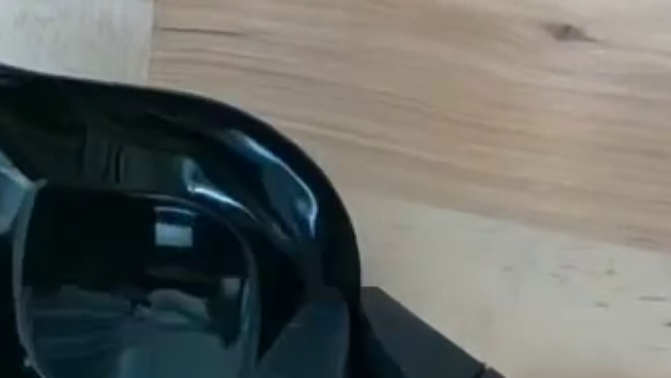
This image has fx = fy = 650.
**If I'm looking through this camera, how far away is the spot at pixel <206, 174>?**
About 107 mm.

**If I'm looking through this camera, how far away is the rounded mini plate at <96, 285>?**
About 112 mm.

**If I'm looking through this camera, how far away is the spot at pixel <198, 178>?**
About 107 mm.

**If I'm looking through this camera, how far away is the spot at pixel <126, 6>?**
About 111 mm.

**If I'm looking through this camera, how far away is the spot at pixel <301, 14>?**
About 109 mm.

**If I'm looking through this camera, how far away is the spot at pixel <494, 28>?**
About 106 mm.

